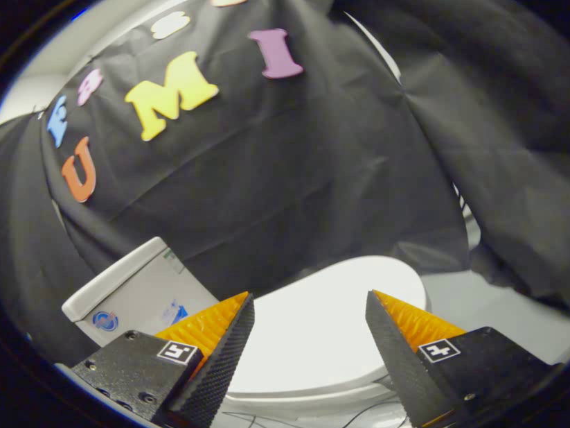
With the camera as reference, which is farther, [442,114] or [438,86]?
[442,114]

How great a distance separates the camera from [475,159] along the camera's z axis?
507 mm

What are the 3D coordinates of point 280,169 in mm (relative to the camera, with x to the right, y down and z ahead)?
(-23, -219, 949)

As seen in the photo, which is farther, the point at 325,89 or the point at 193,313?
the point at 325,89

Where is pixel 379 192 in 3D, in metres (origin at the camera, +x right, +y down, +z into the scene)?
(0.437, -0.114, 0.973)

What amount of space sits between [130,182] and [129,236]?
35.5 centimetres

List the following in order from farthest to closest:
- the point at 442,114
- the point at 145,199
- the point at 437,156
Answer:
1. the point at 145,199
2. the point at 437,156
3. the point at 442,114

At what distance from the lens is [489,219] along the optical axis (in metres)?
0.55

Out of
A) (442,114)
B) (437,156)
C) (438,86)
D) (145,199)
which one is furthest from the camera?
(145,199)

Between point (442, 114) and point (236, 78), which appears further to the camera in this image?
point (236, 78)

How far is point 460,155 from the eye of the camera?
1.842 feet

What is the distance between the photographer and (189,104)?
31.76 inches

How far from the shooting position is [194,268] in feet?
3.65

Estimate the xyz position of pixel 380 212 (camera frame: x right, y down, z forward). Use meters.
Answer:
(0.459, -0.006, 1.008)

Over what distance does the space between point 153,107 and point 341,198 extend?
104.3cm

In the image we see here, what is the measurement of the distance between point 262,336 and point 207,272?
2.548 feet

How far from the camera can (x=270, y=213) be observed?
3.343 feet

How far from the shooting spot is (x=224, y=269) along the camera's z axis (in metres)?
1.12

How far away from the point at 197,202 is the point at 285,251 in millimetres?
504

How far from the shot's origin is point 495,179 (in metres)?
0.46

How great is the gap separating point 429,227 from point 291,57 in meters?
1.12

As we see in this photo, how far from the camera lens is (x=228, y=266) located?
3.652 ft

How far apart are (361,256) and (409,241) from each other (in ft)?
0.89
